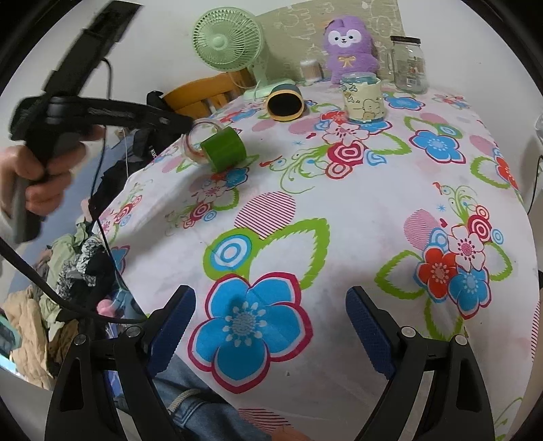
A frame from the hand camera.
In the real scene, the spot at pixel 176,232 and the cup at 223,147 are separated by 12.0 centimeters, point to point.
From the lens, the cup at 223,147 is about 24.5 centimeters away.
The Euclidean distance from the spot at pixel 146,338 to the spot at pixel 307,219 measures 14.7 centimeters.
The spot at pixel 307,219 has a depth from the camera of 17.5 centimeters.
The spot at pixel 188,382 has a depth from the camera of 26.3 centimeters.
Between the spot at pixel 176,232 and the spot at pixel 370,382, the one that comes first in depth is the spot at pixel 370,382.
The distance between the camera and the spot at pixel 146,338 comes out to 6.4 centimeters.
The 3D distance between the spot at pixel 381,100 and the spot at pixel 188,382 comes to 53.6 centimeters.
